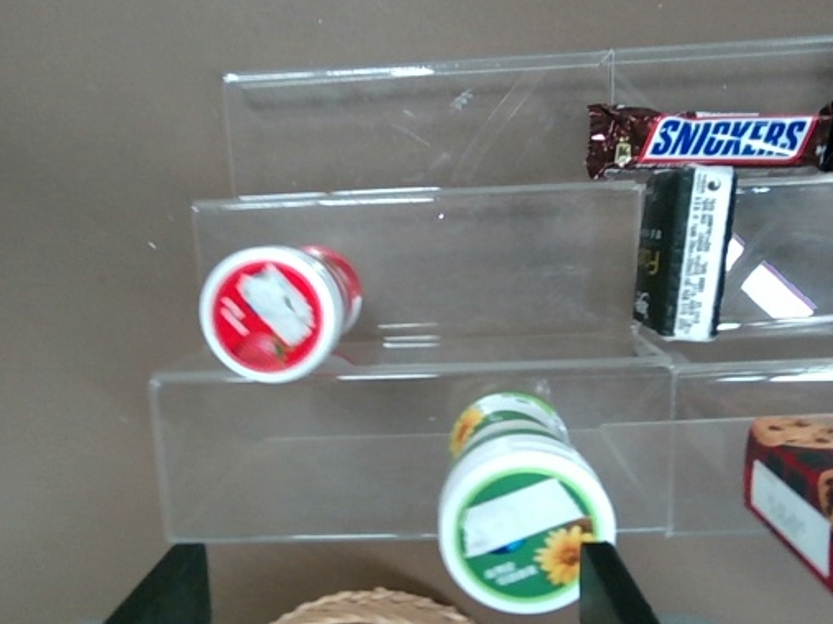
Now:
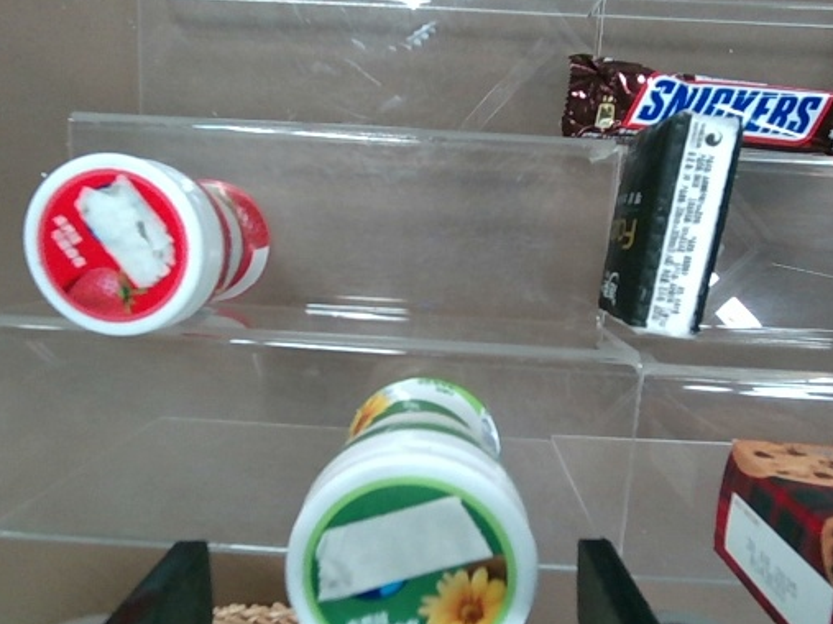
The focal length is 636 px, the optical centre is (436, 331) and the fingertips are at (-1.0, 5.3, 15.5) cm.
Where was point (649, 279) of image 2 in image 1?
[673, 298]
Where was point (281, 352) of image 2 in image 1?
[391, 382]
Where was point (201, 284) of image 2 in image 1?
[333, 338]
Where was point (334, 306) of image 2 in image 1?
[417, 337]
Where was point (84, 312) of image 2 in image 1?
[250, 368]
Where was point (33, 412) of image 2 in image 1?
[204, 445]
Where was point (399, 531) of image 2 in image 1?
[518, 505]
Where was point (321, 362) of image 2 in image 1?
[422, 386]
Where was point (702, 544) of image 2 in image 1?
[735, 501]
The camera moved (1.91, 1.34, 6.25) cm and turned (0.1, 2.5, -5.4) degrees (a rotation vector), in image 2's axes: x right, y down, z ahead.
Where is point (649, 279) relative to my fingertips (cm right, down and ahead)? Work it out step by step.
Same point in image 1: (673, 298)
Lens distortion: small
Corrected for the turn = (673, 298) rotated by (-0.1, -2.5, 5.4) degrees = (644, 320)
Shift in y = 320 - 279 = 41 px
Pixels from centre = 320 - 331 = -11 px
Depth = (focal length × move down - pixels from centre × move ahead) / shift = (636 × 1.34 - (-11) × 6.25) / 41 = (852.24 - (-68.75)) / 41 = 920.99 / 41 = 22.5 cm
Right of the camera = (x - centre x) × depth / focal length = (649 - 436) × 22.5 / 636 = 7.5 cm
Down from the camera = (y - centre y) × depth / focal length = (279 - 331) × 22.5 / 636 = -1.8 cm
Offset = (right, down, depth) - fingertips = (7.5, -1.8, 22.5) - (-1.0, 5.3, 15.5) = (8.5, -7.1, 7.0) cm
Between the fingers? no
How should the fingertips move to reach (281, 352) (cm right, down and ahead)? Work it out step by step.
Same point in image 1: (391, 382)
Lens distortion: small
Corrected for the turn = (391, 382) rotated by (-0.1, -2.5, 5.4) degrees = (358, 378)
Shift in x = 358 - 281 = 77 px
Pixels from centre = 358 - 436 = -78 px
Depth = (focal length × move right - pixels from centre × move ahead) / shift = (636 × 1.91 - (-78) × 6.25) / 77 = (1214.76 - (-487.5)) / 77 = 1702.26 / 77 = 22.1 cm
Right of the camera = (x - centre x) × depth / focal length = (281 - 436) × 22.1 / 636 = -5.4 cm
Down from the camera = (y - centre y) × depth / focal length = (352 - 331) × 22.1 / 636 = 0.7 cm
Offset = (right, down, depth) - fingertips = (-5.4, 0.7, 22.1) - (-1.0, 5.3, 15.5) = (-4.4, -4.6, 6.6) cm
Between the fingers? no
